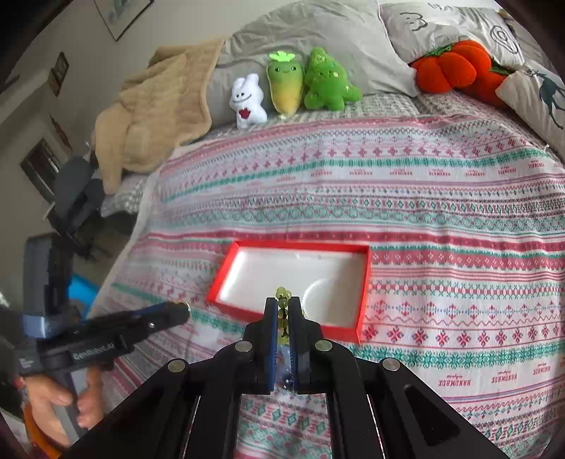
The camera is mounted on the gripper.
Ranking the point at x=264, y=433 and the point at x=213, y=349 by depth, the farther comes out as the point at x=213, y=349.
The camera is separated from the point at x=297, y=198 by 13.6 inches.
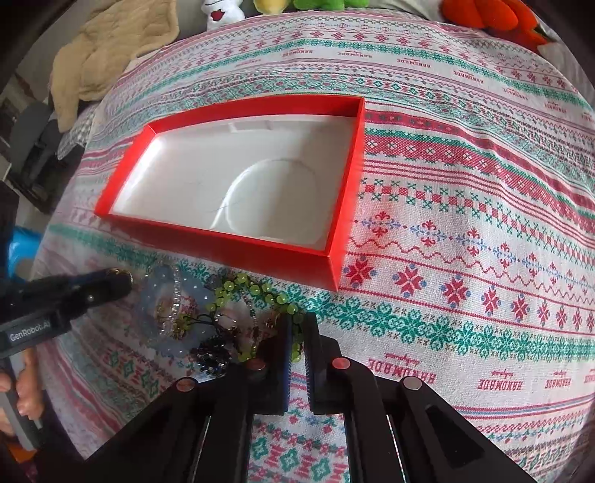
Ranking the point at x=241, y=87 and the point at x=207, y=252 by depth, the farther comes out as the point at x=241, y=87.
The camera is separated from the point at x=157, y=339 by 5.4 inches.
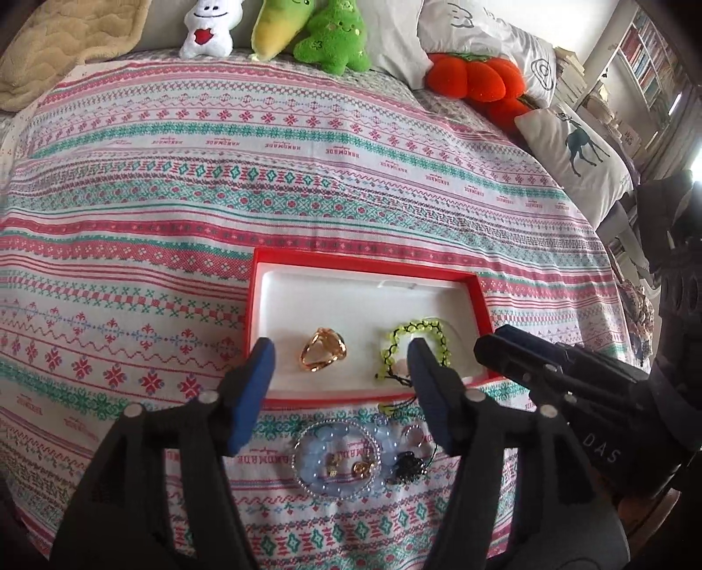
Ranking the point at x=197, y=89 and the point at x=219, y=302 by depth, the farther comes out as the point at x=197, y=89.
The camera is separated from the point at x=373, y=314 by 7.3 inches.
